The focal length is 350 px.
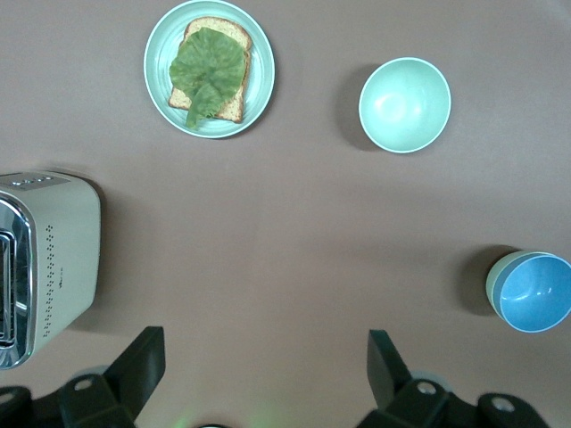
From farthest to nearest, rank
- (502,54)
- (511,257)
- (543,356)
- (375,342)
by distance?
(543,356)
(511,257)
(502,54)
(375,342)

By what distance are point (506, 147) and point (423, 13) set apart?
25.4 centimetres

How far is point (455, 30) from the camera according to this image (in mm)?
531

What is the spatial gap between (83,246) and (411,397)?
1.849 ft

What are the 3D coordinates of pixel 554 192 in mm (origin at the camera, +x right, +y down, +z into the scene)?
(456, -44, 587)

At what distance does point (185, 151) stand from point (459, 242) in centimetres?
49.9

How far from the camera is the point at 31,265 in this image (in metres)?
0.433

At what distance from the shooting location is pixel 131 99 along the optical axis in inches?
21.80

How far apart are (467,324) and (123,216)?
656 millimetres

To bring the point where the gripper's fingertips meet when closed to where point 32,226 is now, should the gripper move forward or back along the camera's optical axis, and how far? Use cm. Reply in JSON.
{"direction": "forward", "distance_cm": 26.1}

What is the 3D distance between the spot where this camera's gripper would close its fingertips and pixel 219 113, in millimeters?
444

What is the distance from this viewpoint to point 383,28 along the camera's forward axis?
0.531 meters

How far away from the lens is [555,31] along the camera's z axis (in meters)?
0.531

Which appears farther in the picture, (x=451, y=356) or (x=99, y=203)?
(x=451, y=356)

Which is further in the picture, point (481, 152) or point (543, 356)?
point (543, 356)

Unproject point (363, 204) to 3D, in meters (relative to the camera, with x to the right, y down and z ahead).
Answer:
(0.129, -0.023, 0.593)

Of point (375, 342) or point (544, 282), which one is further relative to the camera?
point (544, 282)

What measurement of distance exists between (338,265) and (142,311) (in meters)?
0.372

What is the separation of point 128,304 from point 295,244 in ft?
1.084

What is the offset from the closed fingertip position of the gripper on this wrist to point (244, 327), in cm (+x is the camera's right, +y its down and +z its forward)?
(-7.3, 14.3, 48.1)

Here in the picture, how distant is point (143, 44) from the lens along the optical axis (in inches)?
21.07

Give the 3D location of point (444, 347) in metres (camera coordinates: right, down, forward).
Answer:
(0.298, 0.247, 0.654)

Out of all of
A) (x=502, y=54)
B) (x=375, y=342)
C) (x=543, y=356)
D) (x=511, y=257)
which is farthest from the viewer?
(x=543, y=356)

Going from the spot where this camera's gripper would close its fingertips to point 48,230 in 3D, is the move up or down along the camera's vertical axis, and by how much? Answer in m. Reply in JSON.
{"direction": "up", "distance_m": 0.046}

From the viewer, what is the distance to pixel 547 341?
0.650m

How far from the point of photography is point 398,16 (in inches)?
20.72

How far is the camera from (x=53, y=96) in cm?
55.2
